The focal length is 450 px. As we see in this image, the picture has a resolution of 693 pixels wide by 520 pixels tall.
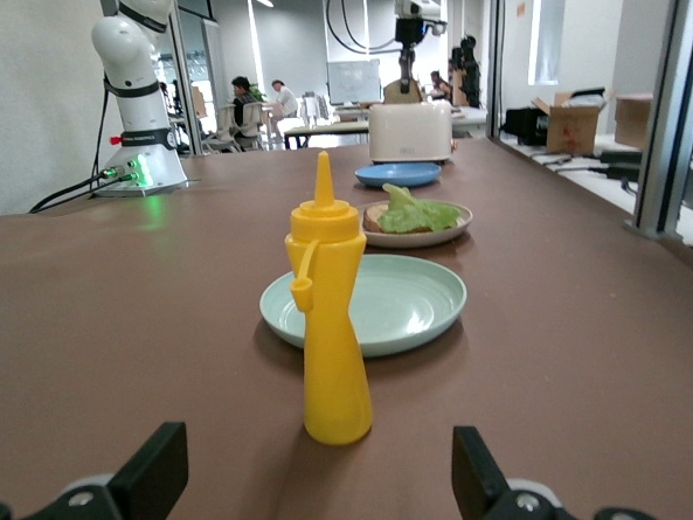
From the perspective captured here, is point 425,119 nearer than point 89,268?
No

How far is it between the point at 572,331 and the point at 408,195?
1.144ft

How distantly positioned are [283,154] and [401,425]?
1.48 meters

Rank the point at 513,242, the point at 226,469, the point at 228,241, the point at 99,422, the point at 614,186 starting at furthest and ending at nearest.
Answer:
the point at 614,186 > the point at 228,241 > the point at 513,242 > the point at 99,422 > the point at 226,469

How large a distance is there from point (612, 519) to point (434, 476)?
178 mm

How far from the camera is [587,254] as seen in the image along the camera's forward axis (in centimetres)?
56.1

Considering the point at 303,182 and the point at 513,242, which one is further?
the point at 303,182

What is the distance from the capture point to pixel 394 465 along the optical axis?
0.876 ft

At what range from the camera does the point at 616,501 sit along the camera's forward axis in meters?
0.23

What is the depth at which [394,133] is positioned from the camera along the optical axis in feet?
4.04

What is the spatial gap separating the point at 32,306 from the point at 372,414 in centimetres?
44.8

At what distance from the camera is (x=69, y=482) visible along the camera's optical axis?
0.27 m

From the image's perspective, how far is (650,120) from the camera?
1.874 ft

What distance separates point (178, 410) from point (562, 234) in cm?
55.3

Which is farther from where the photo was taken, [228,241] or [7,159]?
[7,159]

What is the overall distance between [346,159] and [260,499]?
1285 mm

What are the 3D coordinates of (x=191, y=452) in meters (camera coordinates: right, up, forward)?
(-0.100, -0.124, 0.288)

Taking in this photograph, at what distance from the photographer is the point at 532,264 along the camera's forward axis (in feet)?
1.78

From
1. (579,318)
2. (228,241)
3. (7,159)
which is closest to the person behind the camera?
(579,318)

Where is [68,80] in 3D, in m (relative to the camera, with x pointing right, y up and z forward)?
(-0.832, 0.539, 1.366)

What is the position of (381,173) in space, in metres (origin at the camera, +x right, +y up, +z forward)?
(0.085, 0.207, 1.091)

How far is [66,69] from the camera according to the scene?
1.36 m

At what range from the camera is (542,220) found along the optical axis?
2.323 feet
